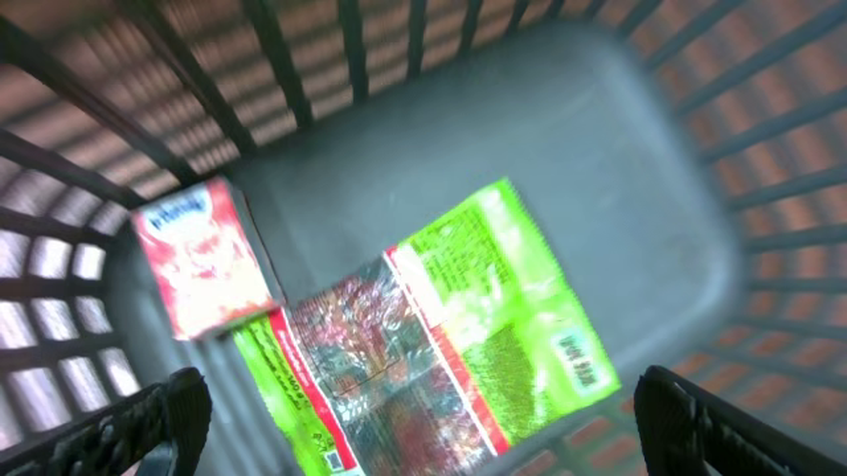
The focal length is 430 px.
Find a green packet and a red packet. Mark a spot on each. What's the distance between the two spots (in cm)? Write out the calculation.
Green packet: at (418, 365), depth ≈ 23.4 cm
Red packet: at (216, 284), depth ≈ 22.2 cm
Difference across the image ≈ 11.4 cm
Depth difference = 23.4 − 22.2 = 1.2 cm
Straight-line distance = √(difference across the image² + depth difference²) = √(11.4² + 1.2²) = 11.5 cm
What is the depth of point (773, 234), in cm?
25.3
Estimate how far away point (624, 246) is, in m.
0.275
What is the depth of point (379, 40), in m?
0.211
